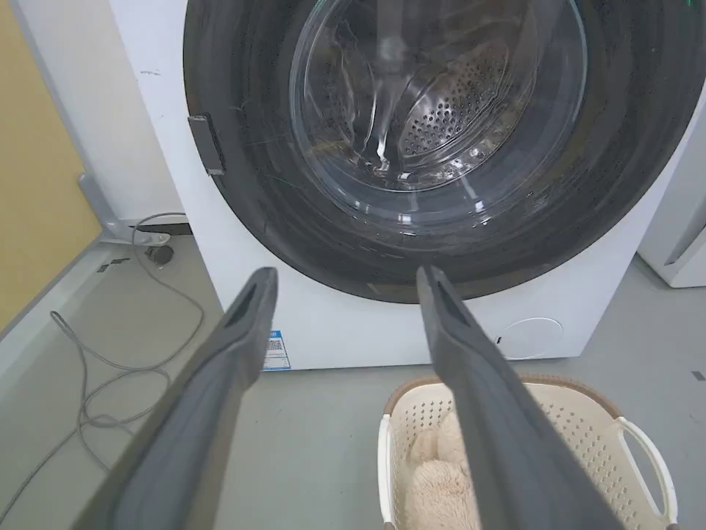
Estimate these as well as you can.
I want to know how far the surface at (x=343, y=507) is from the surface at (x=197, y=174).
~49 cm
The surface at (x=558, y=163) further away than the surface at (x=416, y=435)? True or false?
false
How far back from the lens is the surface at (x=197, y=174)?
~42 cm
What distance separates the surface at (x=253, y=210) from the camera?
~42 cm
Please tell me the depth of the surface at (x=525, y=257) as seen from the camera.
~45 cm
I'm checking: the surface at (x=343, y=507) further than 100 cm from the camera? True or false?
false
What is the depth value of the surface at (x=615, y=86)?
~33 cm
